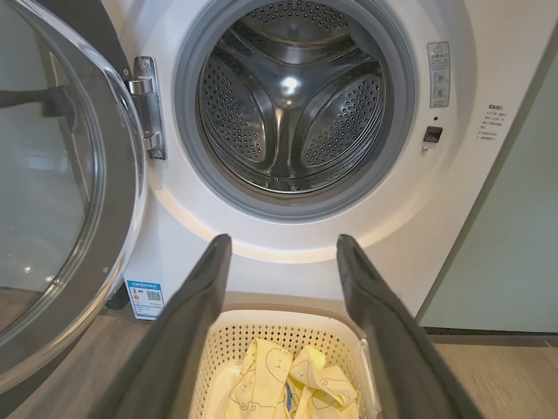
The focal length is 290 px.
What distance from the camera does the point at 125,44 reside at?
34.5 cm

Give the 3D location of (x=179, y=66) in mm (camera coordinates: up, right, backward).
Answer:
(183, -128, -360)

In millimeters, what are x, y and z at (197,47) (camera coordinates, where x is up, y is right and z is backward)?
(201, -101, -347)

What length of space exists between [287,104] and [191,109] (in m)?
0.133

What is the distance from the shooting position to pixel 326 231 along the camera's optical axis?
19.34 inches

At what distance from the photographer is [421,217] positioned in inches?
17.51

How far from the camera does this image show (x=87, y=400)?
51.8 cm

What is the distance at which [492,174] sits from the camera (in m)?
0.401

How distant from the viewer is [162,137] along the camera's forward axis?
0.410 metres

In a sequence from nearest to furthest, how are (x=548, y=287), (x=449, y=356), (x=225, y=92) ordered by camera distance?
(x=225, y=92) < (x=548, y=287) < (x=449, y=356)

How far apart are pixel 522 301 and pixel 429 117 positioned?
1.484 feet

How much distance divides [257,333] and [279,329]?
4.3cm

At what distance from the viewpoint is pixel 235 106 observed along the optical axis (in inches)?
15.58

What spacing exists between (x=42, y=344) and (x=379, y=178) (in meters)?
0.426

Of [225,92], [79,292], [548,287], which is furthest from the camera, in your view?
[548,287]

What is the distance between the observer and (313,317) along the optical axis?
1.743ft

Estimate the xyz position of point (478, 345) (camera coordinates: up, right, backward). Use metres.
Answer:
(-0.326, 0.474, -0.658)

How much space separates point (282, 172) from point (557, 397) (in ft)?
2.480

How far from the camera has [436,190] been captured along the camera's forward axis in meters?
0.417

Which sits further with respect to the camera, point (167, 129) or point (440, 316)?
point (440, 316)

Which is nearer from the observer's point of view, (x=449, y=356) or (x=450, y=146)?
(x=450, y=146)

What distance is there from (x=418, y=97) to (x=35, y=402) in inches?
32.21

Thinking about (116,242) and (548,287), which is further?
(548,287)
